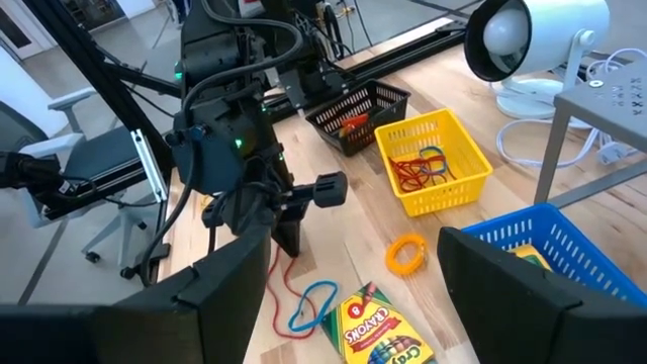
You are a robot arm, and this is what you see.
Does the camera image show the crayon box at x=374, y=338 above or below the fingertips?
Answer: Below.
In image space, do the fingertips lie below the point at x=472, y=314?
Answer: No.
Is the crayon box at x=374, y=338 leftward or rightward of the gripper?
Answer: Right.
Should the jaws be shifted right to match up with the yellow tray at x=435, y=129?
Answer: Yes.
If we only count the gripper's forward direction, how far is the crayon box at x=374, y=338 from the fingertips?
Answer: 152 millimeters.
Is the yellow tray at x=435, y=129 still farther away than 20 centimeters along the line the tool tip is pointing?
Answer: Yes.
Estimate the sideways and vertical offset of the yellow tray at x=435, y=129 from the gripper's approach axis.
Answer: Right 158 millimeters, then down 44 millimeters.
